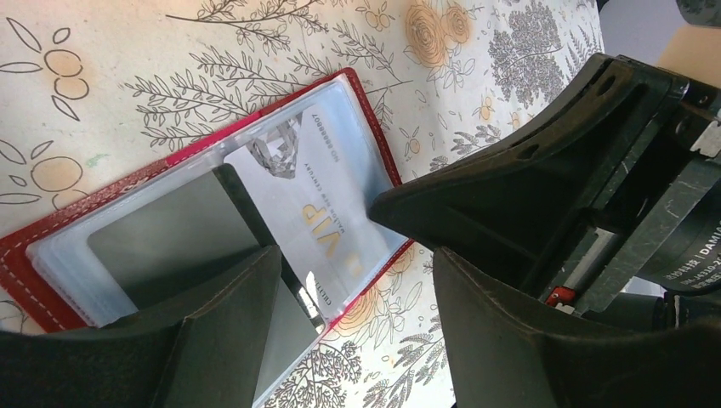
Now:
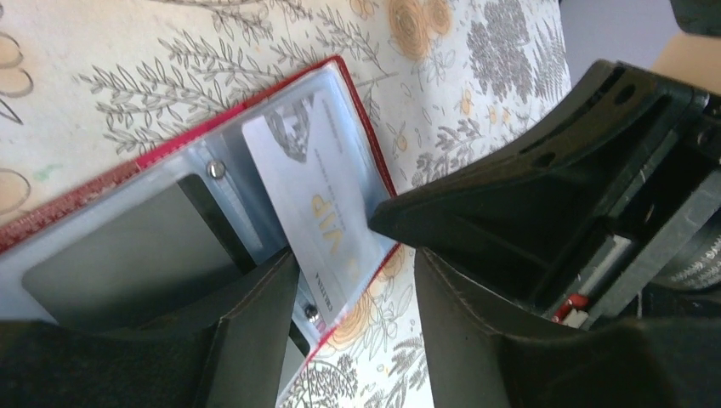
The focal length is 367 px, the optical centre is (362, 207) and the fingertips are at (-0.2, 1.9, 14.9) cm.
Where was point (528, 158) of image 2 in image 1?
[516, 150]
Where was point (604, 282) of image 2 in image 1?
[589, 275]
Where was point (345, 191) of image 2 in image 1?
[343, 196]
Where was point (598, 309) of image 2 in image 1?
[583, 303]
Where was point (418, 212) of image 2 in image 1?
[413, 203]
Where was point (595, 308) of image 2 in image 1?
[581, 301]
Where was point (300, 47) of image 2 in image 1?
[315, 57]
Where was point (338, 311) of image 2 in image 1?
[339, 303]
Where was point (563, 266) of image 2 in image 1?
[550, 258]
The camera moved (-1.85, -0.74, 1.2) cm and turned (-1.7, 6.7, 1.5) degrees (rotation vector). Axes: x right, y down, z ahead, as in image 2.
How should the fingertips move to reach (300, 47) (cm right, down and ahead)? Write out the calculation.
Same point in image 1: (315, 57)
Lens distortion: small
With the camera's turn undone = (315, 57) rotated by (1.7, -6.7, -1.5) degrees = (265, 42)
Parallax in x = 265 - 300 = -35 px
Pixels from centre = 265 - 362 = -97 px
Depth = (focal length * move right - pixels from centre * move ahead) / parallax = (367 * (-1.85) - (-97) * 1.2) / (-35) = (-678.95 - (-116.4)) / (-35) = -562.55 / (-35) = 16.1 cm
Right of the camera = (x - centre x) * depth / focal length = (300 - 362) * 16.1 / 367 = -2.7 cm
Down from the camera = (y - centre y) * depth / focal length = (47 - 207) * 16.1 / 367 = -7.0 cm
Offset = (right, down, depth) - fingertips = (-2.7, -7.0, 16.1) - (-0.2, 1.9, 14.9) = (-2.5, -8.9, 1.2) cm
Between the fingers? no
